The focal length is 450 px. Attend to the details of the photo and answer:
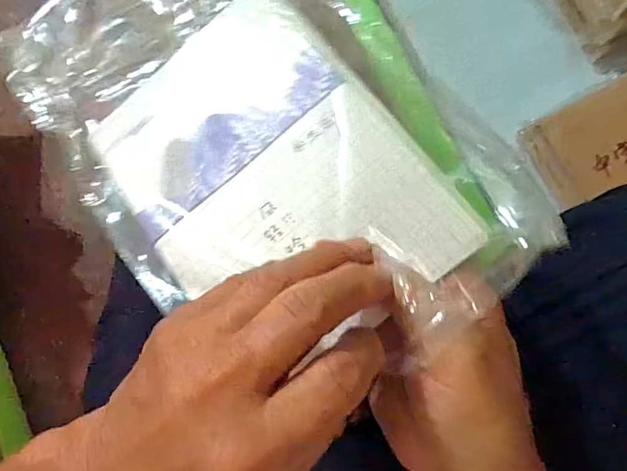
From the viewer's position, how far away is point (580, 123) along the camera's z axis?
543mm

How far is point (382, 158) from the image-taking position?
0.225 m

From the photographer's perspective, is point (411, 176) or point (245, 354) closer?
point (245, 354)

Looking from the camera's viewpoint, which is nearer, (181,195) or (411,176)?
(411,176)

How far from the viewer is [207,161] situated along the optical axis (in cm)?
25.1

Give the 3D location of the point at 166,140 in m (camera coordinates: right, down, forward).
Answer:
(-0.087, -0.056, 0.262)

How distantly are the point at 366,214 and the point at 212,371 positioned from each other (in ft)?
0.367

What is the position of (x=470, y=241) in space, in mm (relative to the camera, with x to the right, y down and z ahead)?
(71, 2, 215)

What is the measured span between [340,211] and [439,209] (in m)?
0.046

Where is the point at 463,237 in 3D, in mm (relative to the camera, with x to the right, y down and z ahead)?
(68, 1, 216)

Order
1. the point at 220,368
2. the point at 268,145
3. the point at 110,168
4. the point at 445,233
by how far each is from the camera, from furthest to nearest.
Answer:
the point at 110,168 > the point at 268,145 > the point at 445,233 > the point at 220,368

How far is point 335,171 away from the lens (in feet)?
0.749

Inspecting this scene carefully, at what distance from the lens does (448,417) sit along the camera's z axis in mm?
191

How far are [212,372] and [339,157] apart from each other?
12.5 centimetres

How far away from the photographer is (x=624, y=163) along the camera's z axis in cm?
54.0

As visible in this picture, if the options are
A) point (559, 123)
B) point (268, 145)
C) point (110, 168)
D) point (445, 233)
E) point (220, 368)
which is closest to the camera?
point (220, 368)

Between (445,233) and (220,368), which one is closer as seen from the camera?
(220,368)

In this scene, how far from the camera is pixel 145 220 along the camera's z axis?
0.256 metres

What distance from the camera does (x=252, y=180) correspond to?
241mm

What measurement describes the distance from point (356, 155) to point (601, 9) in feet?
1.629

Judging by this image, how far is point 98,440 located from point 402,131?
0.191 meters

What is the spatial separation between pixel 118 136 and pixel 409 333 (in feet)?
0.672

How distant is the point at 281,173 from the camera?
23.7 centimetres
